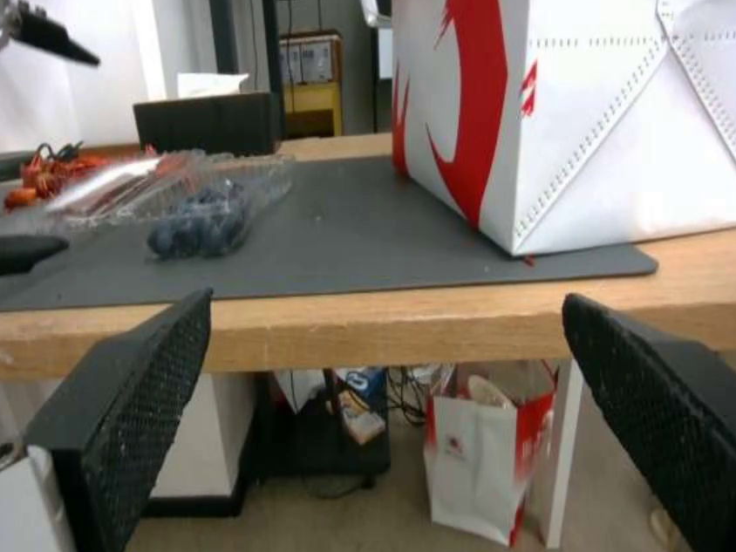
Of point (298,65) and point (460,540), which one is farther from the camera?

point (298,65)

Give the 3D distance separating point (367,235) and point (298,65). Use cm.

219.3 centimeters

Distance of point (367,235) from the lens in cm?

33.8 centimeters

